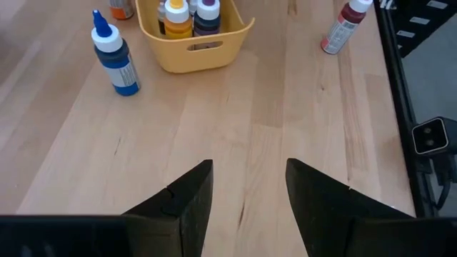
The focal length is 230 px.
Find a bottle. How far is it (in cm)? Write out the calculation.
Location: (111, 48)
Edges: (99, 59), (126, 45)
Span in pixels = sqrt((126 - 99)^2 + (59 - 45)^2) = 30 px
Physical span ≈ 3.3 cm
Distance = focal length * physical span / span in pixels = 230 * 3.3 / 30 = 25.3 cm
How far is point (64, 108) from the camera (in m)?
0.30
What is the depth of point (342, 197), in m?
0.07
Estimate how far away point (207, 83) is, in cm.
34.3
